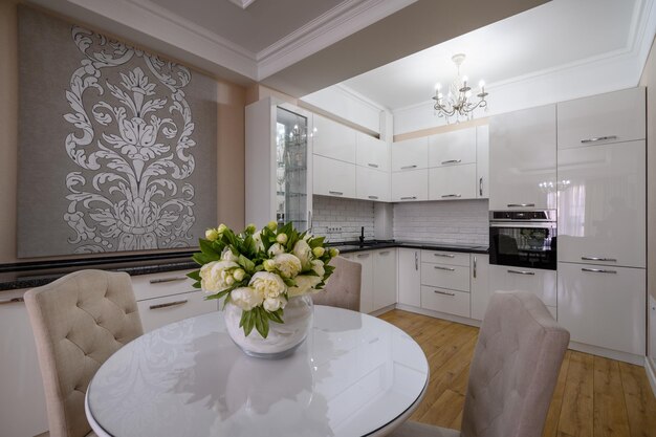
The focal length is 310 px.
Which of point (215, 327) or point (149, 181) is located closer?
point (215, 327)

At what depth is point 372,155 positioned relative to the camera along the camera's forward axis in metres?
4.20

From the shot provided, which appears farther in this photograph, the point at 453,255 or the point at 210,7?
the point at 453,255

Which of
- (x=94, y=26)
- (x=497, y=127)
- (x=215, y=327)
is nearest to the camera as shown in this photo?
(x=215, y=327)

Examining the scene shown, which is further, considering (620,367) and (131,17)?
(620,367)

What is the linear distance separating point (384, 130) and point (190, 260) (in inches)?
131

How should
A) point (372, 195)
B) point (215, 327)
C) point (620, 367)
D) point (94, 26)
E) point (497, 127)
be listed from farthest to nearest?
point (372, 195) > point (497, 127) > point (620, 367) > point (94, 26) > point (215, 327)

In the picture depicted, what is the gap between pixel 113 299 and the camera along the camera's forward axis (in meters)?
1.35

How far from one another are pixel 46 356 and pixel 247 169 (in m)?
2.24

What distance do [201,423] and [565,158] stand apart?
11.7 ft

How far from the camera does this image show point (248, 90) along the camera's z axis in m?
3.12

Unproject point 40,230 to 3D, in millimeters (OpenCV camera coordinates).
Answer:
(-1757, 70, 1916)

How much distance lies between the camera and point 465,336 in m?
3.28

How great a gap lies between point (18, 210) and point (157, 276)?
0.86 meters

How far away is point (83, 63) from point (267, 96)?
1.40 meters

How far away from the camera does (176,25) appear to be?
2359 mm

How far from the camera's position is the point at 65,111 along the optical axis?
78.8 inches

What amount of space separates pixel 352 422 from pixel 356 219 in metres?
3.79

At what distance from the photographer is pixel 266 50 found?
2.79 metres

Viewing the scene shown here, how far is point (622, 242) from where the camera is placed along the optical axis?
8.88ft

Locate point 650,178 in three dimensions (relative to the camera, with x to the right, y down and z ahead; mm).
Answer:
(2568, -317, 2500)

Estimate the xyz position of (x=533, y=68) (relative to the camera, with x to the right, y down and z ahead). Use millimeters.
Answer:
(2261, -1646, 3445)

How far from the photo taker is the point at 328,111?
3.80 metres
